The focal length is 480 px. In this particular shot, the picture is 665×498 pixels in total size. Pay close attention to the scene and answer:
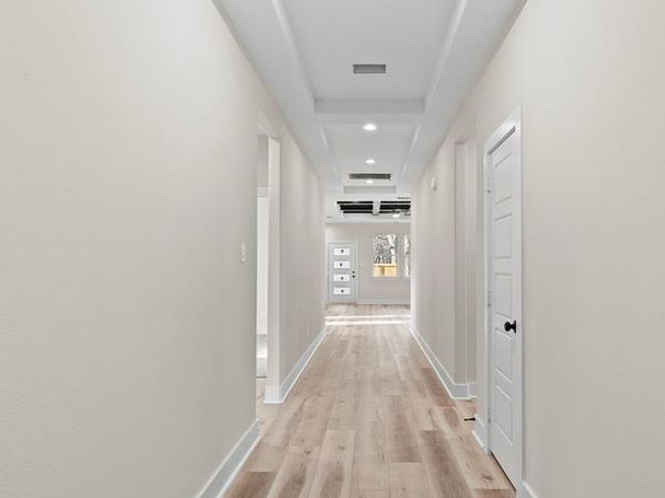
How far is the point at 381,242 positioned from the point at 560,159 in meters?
12.4

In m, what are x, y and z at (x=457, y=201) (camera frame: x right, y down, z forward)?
(1.21, -0.45, 4.48)

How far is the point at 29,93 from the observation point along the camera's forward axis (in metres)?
1.17

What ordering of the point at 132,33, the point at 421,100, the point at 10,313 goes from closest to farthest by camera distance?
the point at 10,313
the point at 132,33
the point at 421,100

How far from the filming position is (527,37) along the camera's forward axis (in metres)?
2.26

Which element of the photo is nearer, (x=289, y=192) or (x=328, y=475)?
(x=328, y=475)

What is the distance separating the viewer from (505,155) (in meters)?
2.68

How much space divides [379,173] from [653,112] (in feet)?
20.0

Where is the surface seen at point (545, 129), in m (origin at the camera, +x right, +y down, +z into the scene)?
(0.95, -0.53, 2.06)

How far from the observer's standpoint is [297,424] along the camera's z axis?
12.1 ft

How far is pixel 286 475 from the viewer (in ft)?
9.09

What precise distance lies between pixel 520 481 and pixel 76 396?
204cm

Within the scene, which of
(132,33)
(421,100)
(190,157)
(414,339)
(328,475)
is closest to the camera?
(132,33)

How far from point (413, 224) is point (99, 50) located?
729 centimetres

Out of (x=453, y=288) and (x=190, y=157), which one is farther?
(x=453, y=288)

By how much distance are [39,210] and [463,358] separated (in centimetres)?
384

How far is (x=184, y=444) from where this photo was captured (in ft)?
6.85

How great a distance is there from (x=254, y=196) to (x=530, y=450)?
2300 mm

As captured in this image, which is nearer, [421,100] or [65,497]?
[65,497]

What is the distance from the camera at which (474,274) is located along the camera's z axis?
4388 millimetres

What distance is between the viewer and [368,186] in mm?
8356

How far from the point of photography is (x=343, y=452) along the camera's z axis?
3.08 metres

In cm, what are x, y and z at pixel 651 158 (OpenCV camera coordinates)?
(88, -25, 125)
